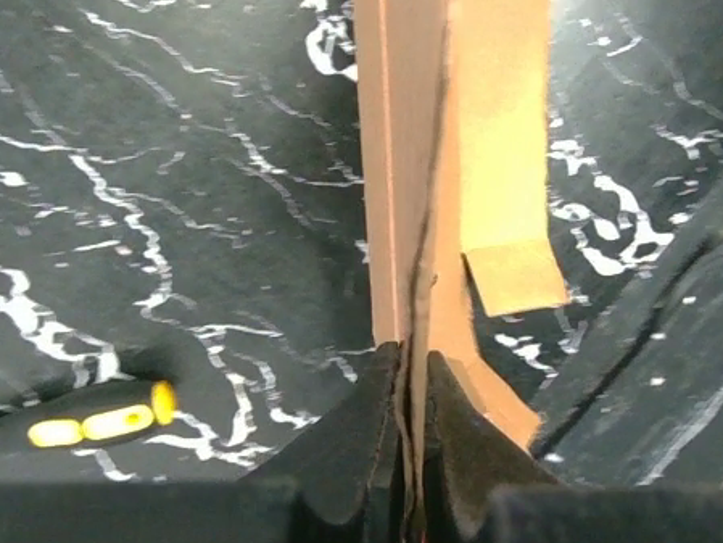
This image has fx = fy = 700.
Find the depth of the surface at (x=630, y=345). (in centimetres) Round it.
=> Around 39 centimetres.
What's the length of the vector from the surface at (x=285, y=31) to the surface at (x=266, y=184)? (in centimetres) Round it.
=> It comes to 7 centimetres.
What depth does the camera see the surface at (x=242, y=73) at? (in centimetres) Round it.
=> Its depth is about 31 centimetres.
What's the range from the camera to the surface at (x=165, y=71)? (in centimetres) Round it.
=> About 31 centimetres.
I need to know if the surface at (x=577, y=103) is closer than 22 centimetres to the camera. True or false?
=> False.
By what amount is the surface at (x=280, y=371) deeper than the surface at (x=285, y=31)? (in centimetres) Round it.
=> It's 6 centimetres farther away.
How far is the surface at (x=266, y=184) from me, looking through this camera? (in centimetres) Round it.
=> Maybe 33 centimetres.
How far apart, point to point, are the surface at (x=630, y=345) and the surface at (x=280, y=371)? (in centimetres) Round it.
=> Around 20 centimetres, point to point.
